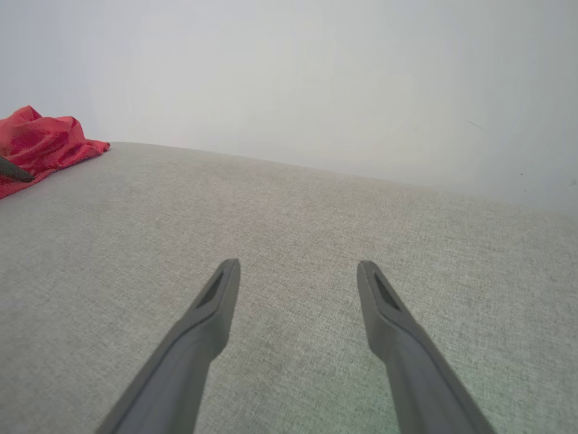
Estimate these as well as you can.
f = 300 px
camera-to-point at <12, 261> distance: 23cm.
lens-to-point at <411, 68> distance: 42cm.
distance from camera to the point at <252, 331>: 16cm.
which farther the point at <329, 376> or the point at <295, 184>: The point at <295, 184>.
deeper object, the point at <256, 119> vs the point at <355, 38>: The point at <256, 119>.
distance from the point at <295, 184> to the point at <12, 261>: 24cm.
